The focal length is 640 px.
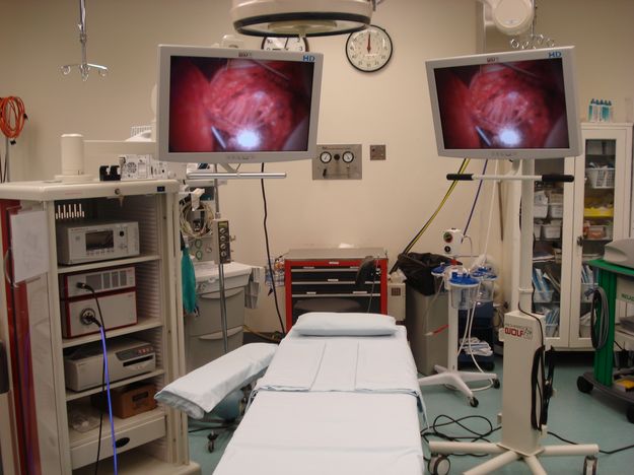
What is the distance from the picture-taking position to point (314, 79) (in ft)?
7.86

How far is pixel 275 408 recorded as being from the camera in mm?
2107

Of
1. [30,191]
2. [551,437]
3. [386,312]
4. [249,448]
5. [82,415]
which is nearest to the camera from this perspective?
[249,448]

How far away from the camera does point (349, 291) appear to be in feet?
13.9

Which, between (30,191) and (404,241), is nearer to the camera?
(30,191)

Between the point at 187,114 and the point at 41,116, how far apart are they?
9.27ft

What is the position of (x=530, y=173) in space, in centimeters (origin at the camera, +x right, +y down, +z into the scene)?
(88, -27, 266)

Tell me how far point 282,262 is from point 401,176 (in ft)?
3.57

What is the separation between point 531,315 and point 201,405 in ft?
4.58

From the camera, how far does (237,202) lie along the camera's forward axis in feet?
15.6

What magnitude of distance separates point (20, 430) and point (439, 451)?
179 centimetres

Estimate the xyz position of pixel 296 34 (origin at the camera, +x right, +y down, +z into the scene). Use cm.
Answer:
(-6, -60, 189)

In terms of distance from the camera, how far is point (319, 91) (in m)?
2.40

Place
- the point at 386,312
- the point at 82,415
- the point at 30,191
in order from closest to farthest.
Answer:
the point at 30,191
the point at 82,415
the point at 386,312

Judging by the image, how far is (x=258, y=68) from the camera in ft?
7.61

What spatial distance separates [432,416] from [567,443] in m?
0.70

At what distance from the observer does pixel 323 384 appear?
2.29 meters

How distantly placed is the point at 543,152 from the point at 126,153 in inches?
66.4

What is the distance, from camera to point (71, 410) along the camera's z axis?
9.20 ft

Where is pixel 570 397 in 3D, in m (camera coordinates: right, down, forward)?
(1.49, 0.94, 3.78)

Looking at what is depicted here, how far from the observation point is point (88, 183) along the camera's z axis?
2500mm

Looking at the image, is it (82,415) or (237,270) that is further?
(237,270)

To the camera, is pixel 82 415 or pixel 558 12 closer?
pixel 82 415
